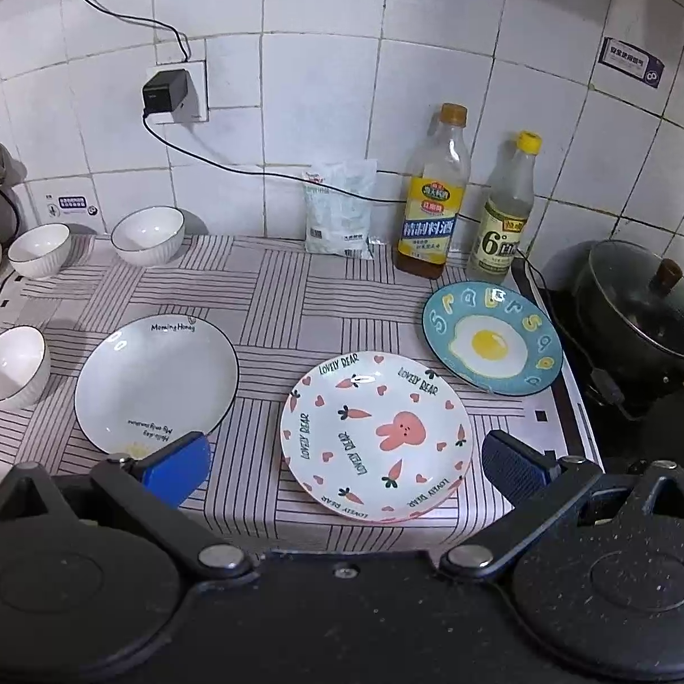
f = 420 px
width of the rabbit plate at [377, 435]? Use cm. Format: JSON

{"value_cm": 20.6}

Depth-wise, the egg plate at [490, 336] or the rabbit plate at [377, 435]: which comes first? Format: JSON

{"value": "rabbit plate"}

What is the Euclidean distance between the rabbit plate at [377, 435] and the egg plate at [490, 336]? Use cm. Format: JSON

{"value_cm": 23.1}

